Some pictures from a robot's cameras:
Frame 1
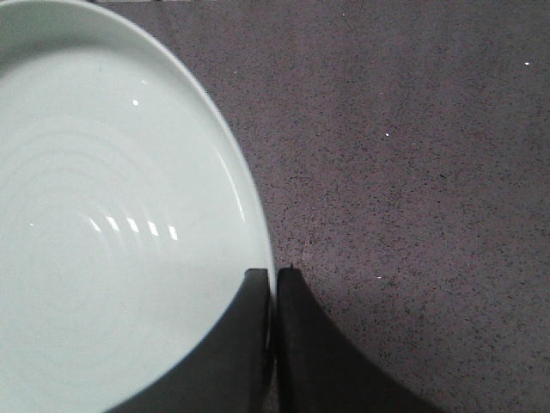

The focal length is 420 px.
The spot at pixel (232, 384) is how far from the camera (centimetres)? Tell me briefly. It's 6.4 centimetres away.
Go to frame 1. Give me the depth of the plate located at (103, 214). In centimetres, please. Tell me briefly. Somewhere near 16.3 centimetres.
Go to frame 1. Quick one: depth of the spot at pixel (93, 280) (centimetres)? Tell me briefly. Approximately 16.2 centimetres.
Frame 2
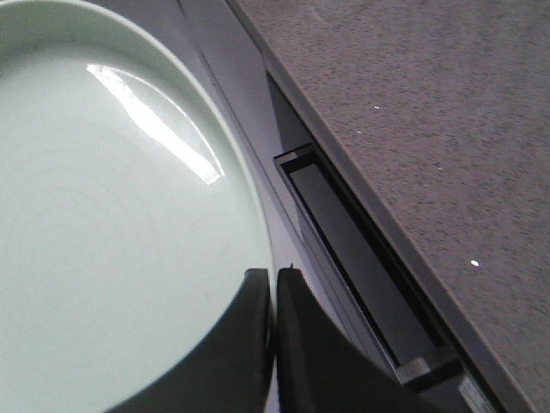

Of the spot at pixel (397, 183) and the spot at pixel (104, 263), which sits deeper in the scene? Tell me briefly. Probably the spot at pixel (397, 183).
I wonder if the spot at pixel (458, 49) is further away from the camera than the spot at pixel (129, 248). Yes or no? Yes.
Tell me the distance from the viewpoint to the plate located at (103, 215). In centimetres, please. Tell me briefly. Maybe 16.3 centimetres.
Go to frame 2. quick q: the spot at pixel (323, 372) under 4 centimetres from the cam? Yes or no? No.
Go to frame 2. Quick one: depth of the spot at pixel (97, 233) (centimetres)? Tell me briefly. Its depth is about 16.3 centimetres.
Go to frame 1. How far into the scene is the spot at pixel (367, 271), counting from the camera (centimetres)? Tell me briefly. The camera is 38.5 centimetres from the spot at pixel (367, 271).
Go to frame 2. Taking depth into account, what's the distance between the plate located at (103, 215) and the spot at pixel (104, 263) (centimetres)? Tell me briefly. About 1.8 centimetres.
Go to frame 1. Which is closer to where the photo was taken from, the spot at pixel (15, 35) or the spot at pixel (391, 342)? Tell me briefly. The spot at pixel (15, 35), it seems.
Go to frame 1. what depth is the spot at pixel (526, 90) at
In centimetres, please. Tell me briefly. Maybe 51.9 centimetres.
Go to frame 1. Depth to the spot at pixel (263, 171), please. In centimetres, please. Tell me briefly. The depth is 48.1 centimetres.
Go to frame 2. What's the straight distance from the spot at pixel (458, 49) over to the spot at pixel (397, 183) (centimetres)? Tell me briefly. Best guess: 24.4 centimetres.
